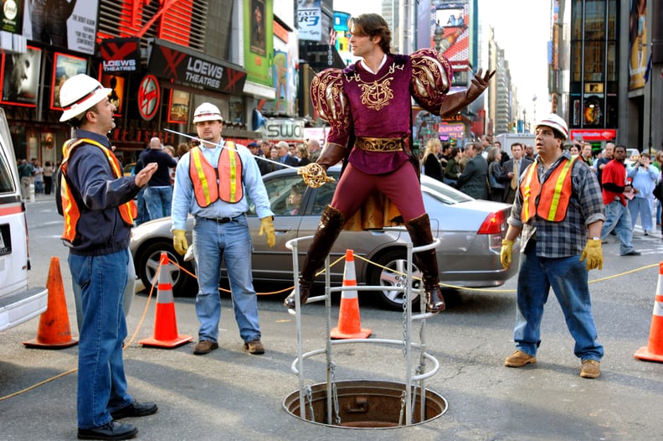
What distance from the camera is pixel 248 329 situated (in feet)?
23.2

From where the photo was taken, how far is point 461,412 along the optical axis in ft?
17.4

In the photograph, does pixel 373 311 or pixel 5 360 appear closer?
pixel 5 360

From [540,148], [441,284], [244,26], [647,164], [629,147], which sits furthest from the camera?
[629,147]

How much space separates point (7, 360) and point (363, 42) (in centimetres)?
425

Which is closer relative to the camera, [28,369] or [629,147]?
[28,369]

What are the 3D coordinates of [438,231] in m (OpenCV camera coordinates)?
(1.20, 0.13, 8.82)

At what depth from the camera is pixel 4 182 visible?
624 cm

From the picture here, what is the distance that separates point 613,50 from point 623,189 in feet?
225

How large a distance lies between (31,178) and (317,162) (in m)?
30.8

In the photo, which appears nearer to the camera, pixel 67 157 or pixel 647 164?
pixel 67 157

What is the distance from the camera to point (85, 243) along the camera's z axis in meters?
4.73

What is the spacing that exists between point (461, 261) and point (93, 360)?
193 inches

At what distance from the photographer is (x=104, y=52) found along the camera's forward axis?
116 ft

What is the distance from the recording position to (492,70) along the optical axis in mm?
4738

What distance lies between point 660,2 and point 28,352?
2232 inches

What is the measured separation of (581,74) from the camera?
77688 mm

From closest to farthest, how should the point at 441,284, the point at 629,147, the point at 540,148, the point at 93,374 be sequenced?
the point at 93,374 → the point at 540,148 → the point at 441,284 → the point at 629,147

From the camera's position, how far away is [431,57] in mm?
4773

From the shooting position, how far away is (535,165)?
21.0ft

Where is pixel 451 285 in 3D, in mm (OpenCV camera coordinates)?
(1328, 717, 8688)

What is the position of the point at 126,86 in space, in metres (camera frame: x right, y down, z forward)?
(-10.62, -6.93, 40.75)

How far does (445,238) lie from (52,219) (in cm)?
1607
